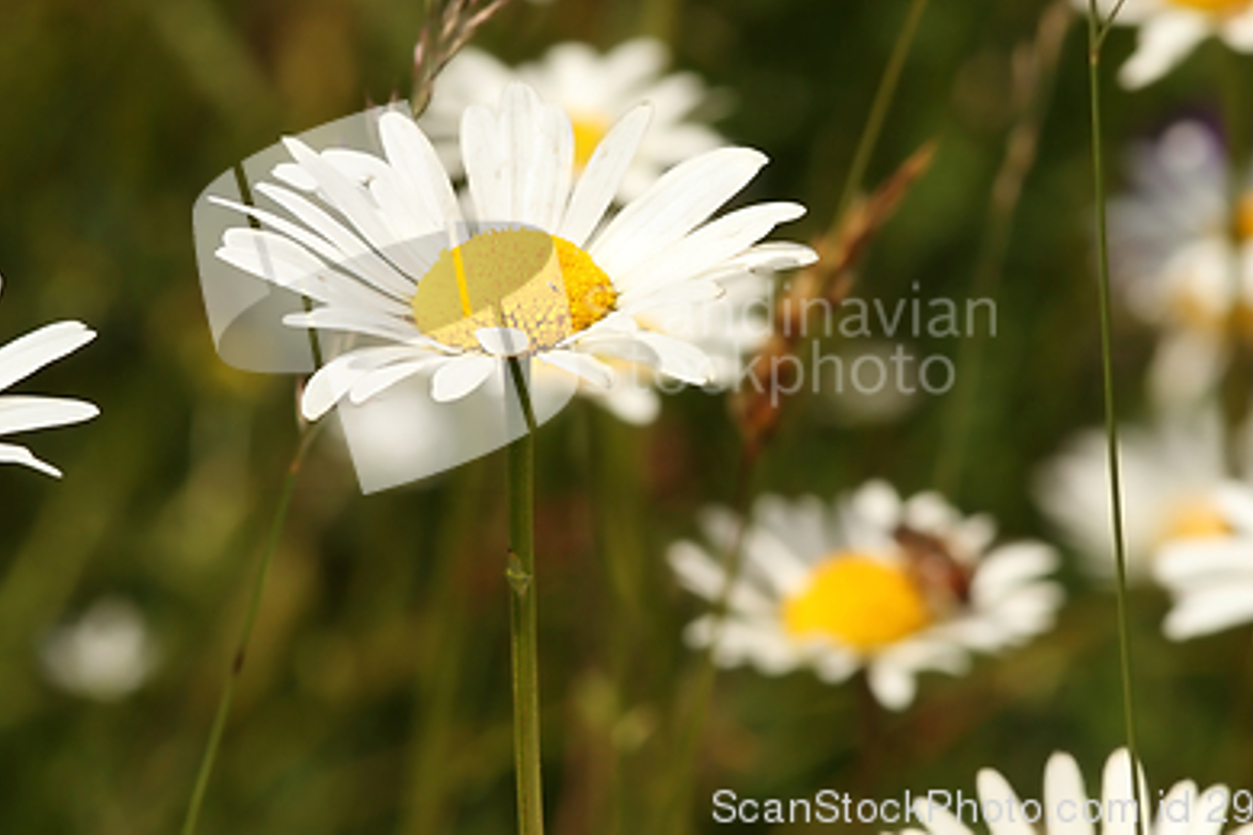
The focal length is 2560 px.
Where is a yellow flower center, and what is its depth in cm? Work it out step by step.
Location: (512, 290)
Endpoints: (412, 300), (612, 284)
Size in the image = √((612 − 412)² + (300 − 284)²) = 201 px
Physical size ≈ 1.7 cm
Depth = focal length × physical size / size in the image = 2560 × 1.7 / 201 = 21.7 cm
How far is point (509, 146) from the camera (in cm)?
23.0
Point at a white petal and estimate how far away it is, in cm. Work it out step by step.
Location: (676, 203)
Endpoints: (595, 258), (759, 152)
Size in the image = √((759 − 595)² + (258 − 152)²) = 195 px
Physical size ≈ 1.7 cm
Depth = focal length × physical size / size in the image = 2560 × 1.7 / 195 = 22.3 cm
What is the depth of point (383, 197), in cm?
21.7
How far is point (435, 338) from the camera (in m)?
0.211
